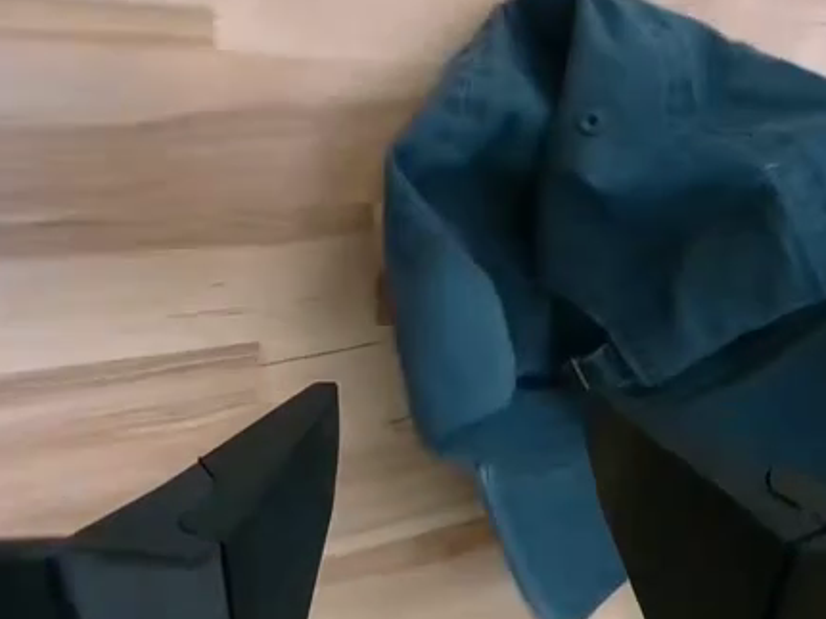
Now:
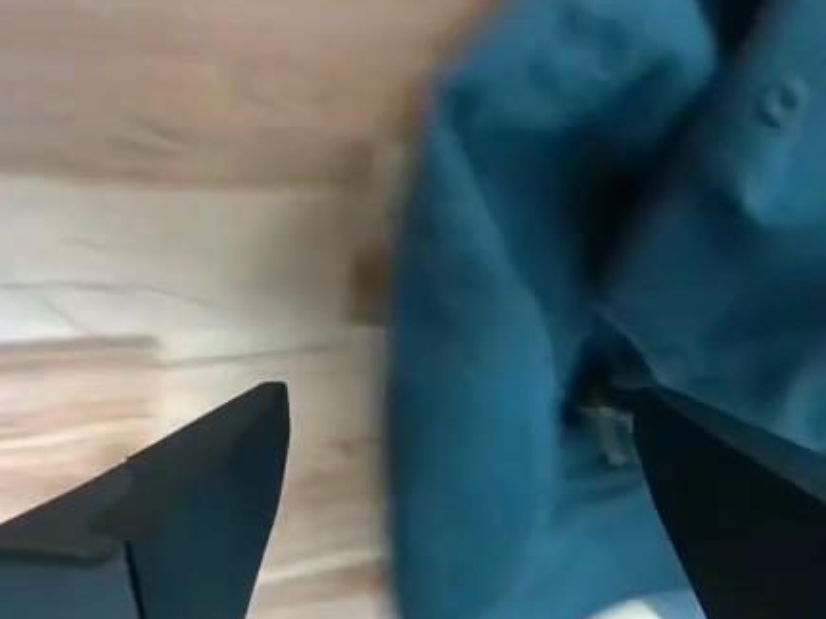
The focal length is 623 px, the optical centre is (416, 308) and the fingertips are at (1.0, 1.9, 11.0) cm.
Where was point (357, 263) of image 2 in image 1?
[377, 281]
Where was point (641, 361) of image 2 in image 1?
[584, 314]
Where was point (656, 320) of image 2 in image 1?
[577, 280]
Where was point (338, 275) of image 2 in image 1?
[367, 291]
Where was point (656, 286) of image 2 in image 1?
[565, 255]
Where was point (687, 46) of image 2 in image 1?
[524, 105]
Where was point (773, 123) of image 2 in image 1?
[590, 134]
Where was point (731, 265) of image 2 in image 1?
[602, 227]
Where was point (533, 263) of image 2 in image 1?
[488, 259]
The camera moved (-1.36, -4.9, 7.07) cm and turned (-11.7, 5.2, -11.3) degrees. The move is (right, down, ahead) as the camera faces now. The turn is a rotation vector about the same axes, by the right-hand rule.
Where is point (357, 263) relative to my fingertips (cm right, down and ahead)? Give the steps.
Same point in image 1: (377, 281)
Lens distortion: small
Without the rotation = (377, 281) rotated by (11.7, -5.2, 11.3) degrees = (337, 137)
Parallax in y = 137 - 263 = -126 px
Pixels from centre = 137 - 308 = -171 px
Depth = (focal length * move down - pixels from centre * move ahead) / parallax = (623 * (-4.9) - (-171) * 7.07) / (-126) = (-3052.7 - (-1208.97)) / (-126) = -1843.73 / (-126) = 14.6 cm
Right of the camera = (x - centre x) * depth / focal length = (357 - 416) * 14.6 / 623 = -1.4 cm
Down from the camera = (y - centre y) * depth / focal length = (263 - 308) * 14.6 / 623 = -1.1 cm
From the fingertips = (right, down, depth) - fingertips = (-1.4, -1.1, 14.6) - (1.0, 1.9, 11.0) = (-2.4, -3.0, 3.6) cm
Would the fingertips close on that exact spot? no
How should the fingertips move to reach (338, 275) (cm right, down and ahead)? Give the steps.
Same point in image 1: (367, 291)
Lens distortion: small
Without the rotation = (367, 291) rotated by (11.7, -5.2, 11.3) degrees = (325, 145)
Parallax in y = 145 - 275 = -130 px
Pixels from centre = 145 - 308 = -163 px
Depth = (focal length * move down - pixels from centre * move ahead) / parallax = (623 * (-4.9) - (-163) * 7.07) / (-130) = (-3052.7 - (-1152.41)) / (-130) = -1900.29 / (-130) = 14.6 cm
Right of the camera = (x - centre x) * depth / focal length = (338 - 416) * 14.6 / 623 = -1.8 cm
Down from the camera = (y - centre y) * depth / focal length = (275 - 308) * 14.6 / 623 = -0.8 cm
From the fingertips = (right, down, depth) - fingertips = (-1.8, -0.8, 14.6) - (1.0, 1.9, 11.0) = (-2.8, -2.7, 3.6) cm
Would the fingertips close on that exact spot? no
